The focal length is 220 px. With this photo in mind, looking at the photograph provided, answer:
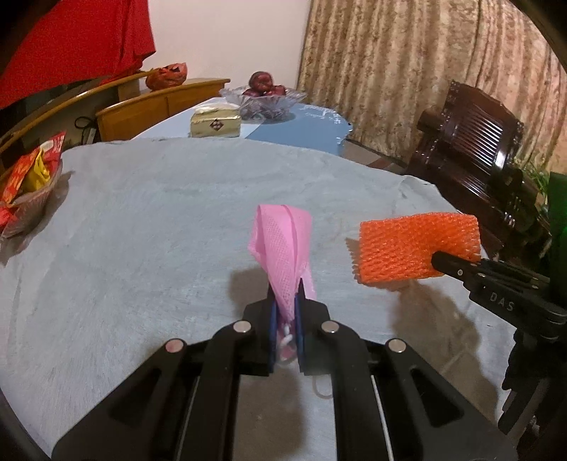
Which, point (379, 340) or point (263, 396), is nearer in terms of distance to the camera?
point (263, 396)

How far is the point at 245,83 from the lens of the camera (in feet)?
5.310

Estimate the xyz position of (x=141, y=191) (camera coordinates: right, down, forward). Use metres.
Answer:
(-0.228, -0.065, 0.288)

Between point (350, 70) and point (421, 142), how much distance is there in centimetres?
121.5

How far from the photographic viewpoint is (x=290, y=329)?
10.4 centimetres

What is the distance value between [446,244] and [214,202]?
0.277 m

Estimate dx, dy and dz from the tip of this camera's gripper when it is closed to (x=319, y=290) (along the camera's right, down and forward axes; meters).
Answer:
(0.033, 0.020, 0.071)

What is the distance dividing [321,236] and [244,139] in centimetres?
29.8

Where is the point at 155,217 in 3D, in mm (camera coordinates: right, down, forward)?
(-171, -19, 251)

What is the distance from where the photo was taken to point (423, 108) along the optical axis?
4.595 ft

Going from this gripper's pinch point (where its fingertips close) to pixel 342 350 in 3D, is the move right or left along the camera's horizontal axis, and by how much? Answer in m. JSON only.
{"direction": "right", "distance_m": 0.020}

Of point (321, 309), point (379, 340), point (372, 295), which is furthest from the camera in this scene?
point (372, 295)

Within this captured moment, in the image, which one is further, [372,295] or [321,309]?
[372,295]

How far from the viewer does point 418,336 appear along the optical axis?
167 millimetres

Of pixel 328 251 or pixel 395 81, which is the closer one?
pixel 328 251

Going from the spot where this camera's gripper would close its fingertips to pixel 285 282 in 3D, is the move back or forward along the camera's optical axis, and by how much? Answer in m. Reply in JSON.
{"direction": "back", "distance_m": 0.029}

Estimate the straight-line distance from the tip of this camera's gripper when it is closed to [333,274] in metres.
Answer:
0.099

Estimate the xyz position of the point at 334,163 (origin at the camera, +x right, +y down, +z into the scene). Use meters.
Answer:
(0.095, -0.132, 0.395)

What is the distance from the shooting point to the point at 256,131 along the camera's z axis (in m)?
0.508

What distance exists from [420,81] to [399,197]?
1.855 metres

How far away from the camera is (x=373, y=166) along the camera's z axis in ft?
5.388

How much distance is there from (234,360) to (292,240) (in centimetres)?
7.3

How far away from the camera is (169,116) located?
951 mm

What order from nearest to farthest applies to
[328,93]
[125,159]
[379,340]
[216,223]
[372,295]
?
[379,340]
[372,295]
[216,223]
[125,159]
[328,93]

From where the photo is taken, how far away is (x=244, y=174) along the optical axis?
339mm

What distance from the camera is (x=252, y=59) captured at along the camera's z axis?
4.866 feet

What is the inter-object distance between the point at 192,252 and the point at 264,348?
177 mm
